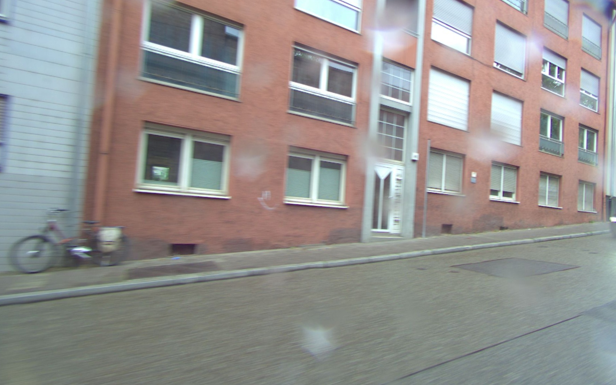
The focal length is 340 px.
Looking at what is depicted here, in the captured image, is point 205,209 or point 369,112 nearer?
point 205,209

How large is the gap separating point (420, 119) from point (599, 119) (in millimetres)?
13793

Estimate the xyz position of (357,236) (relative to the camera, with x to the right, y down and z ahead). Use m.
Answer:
(1.48, 1.27, 10.28)

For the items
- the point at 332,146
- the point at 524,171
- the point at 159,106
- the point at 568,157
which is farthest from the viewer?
the point at 568,157

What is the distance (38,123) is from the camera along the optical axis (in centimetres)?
664

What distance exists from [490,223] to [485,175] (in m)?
1.86

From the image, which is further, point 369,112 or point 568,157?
point 568,157

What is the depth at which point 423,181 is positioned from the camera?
11613 mm

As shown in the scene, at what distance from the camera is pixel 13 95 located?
6480 millimetres

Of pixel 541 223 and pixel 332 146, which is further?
pixel 541 223

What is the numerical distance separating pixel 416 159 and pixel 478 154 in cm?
342

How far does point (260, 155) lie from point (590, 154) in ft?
61.2

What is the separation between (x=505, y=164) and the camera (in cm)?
1426

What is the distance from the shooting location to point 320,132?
31.5ft

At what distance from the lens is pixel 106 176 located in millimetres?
7163

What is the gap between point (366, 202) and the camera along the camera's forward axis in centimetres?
1035

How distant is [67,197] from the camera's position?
6.73m

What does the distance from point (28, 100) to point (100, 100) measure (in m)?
1.13

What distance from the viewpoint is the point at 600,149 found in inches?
714

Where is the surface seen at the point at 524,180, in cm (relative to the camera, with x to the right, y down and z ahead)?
(941, -50, 1462)

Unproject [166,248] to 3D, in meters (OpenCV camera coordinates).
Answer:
(-3.17, 1.20, 7.79)

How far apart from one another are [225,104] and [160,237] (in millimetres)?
3315

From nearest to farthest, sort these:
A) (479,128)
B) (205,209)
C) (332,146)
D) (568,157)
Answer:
(205,209), (332,146), (479,128), (568,157)
